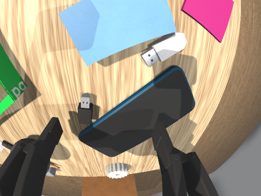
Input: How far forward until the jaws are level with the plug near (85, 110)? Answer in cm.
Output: About 1.0 centimetres along the axis.
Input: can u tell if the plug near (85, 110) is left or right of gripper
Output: Left, that's it.
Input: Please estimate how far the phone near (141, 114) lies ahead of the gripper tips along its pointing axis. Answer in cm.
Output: 2.1 centimetres or so.
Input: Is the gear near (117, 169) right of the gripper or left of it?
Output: Easy: right.
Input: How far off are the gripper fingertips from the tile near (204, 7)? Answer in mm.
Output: The fingertips are 153 millimetres from the tile near (204, 7).
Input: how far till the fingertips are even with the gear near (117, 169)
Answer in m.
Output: About 0.014 metres, forward only.
